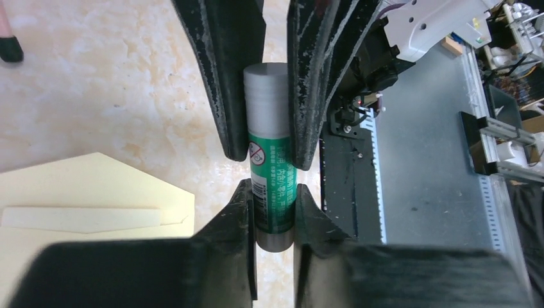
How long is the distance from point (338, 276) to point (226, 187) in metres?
0.336

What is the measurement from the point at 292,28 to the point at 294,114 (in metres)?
0.025

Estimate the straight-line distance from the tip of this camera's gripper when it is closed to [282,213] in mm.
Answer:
32

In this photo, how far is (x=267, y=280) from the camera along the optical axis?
36.6cm

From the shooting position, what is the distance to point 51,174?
28.6 cm

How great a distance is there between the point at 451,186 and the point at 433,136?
0.117 m

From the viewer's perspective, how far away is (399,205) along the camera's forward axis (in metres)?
0.517

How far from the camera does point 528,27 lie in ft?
7.604

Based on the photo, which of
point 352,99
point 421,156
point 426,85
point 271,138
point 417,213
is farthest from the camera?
point 426,85

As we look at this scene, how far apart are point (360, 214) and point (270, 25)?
0.365m

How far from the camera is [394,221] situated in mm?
501

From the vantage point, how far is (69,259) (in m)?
0.032

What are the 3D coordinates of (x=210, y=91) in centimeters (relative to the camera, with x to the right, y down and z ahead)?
(-2.2, -2.1, 9.3)

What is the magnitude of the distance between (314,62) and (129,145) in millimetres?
317

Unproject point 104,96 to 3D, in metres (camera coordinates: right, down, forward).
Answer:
(-0.208, -0.070, 0.333)

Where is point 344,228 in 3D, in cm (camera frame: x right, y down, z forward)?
(2.1, 2.3, 8.5)

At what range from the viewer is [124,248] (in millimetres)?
33

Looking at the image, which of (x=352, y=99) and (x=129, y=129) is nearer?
(x=129, y=129)

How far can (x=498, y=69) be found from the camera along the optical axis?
2.453m

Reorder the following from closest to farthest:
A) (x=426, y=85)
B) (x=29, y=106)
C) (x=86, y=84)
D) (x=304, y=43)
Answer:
(x=304, y=43) < (x=29, y=106) < (x=86, y=84) < (x=426, y=85)

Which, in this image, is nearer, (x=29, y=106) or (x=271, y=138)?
(x=271, y=138)

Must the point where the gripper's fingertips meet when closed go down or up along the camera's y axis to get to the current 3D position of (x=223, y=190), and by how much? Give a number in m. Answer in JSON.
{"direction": "down", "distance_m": 0.030}

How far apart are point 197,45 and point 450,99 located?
31.39 inches

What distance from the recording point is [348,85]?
1.563 feet

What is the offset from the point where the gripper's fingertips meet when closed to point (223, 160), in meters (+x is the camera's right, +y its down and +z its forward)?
(-0.073, -0.011, 0.234)

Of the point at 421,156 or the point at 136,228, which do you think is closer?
the point at 136,228

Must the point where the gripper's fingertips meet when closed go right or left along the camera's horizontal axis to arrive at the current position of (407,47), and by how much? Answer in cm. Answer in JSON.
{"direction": "right", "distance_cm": 17.8}
